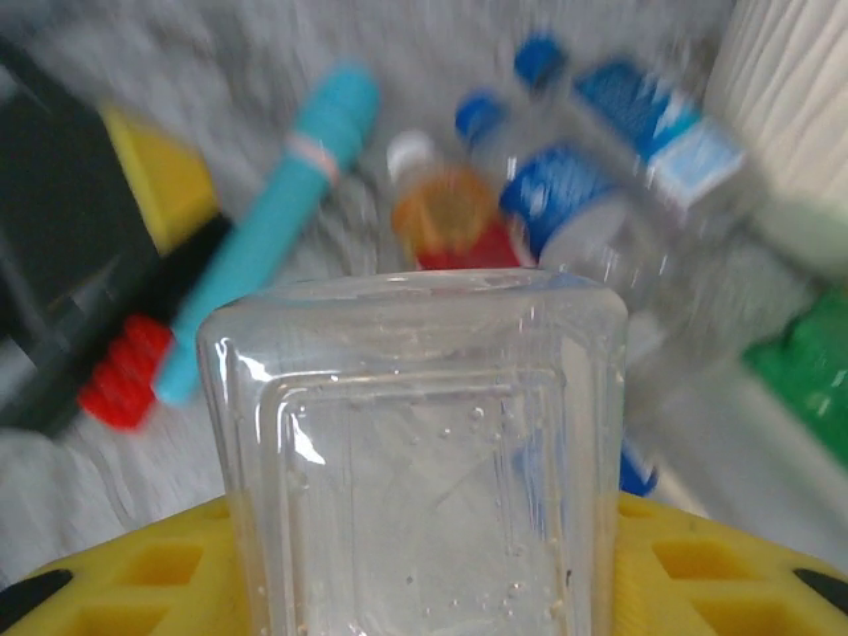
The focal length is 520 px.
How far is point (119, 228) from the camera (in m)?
0.13
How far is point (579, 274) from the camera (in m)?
0.25
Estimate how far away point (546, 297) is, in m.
0.07
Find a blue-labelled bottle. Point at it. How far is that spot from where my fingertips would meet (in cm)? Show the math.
Where the fingertips would meet: pixel (431, 514), depth: about 9.3 cm
Blue-labelled bottle: pixel (581, 228), depth: about 24.7 cm
Forward = object depth - fingertip depth = 24.7 - 9.3 = 15.4 cm
Right of the fingertips: about 7.3 cm
Down from the fingertips: about -7.9 cm
Distance = sqrt(forward^2 + right^2 + down^2) = sqrt(15.4^2 + 7.3^2 + (-7.9)^2) = 18.8 cm
